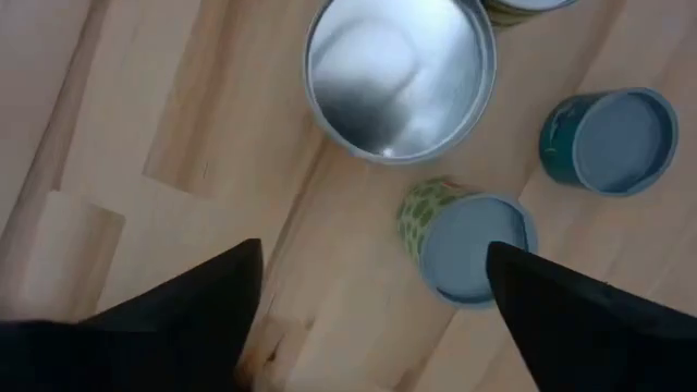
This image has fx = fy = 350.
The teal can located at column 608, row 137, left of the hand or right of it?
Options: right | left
right
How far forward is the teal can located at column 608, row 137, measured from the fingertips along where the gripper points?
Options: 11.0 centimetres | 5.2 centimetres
11.0 centimetres
